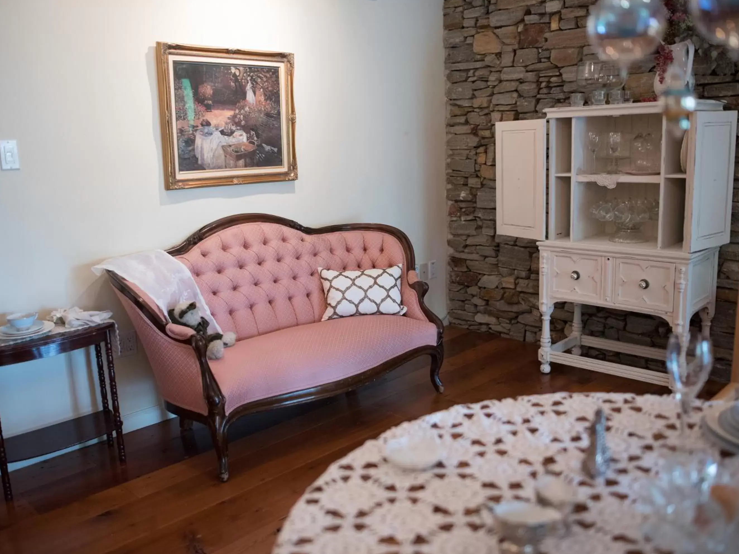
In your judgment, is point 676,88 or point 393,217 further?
point 393,217

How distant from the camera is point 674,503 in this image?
1048mm

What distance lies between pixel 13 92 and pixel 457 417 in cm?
235

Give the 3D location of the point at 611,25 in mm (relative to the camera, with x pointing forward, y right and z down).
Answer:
(1419, 490, -509)

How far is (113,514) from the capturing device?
2546 mm

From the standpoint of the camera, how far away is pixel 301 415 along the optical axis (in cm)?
341

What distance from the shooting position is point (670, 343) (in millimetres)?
1321

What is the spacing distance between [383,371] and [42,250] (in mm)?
1619

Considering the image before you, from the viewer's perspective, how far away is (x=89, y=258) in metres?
3.12

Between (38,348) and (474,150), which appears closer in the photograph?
(38,348)

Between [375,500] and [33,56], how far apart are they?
8.29 ft

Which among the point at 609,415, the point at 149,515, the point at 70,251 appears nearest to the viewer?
the point at 609,415

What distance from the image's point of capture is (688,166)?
3.23 metres

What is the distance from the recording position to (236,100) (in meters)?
3.54

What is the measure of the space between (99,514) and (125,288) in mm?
899

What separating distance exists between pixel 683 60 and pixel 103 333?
2.84 m

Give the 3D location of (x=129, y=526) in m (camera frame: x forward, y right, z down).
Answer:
(2.46, -0.85, 0.89)

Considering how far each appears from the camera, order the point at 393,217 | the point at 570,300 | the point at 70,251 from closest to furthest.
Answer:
the point at 70,251 → the point at 570,300 → the point at 393,217

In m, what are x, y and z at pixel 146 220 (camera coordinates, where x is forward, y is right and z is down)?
(3.30, -1.07, -0.27)

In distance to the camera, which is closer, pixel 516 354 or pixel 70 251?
pixel 70 251

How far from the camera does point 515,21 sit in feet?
13.7

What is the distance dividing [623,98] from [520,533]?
309 cm

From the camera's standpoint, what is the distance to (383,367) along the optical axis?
333cm
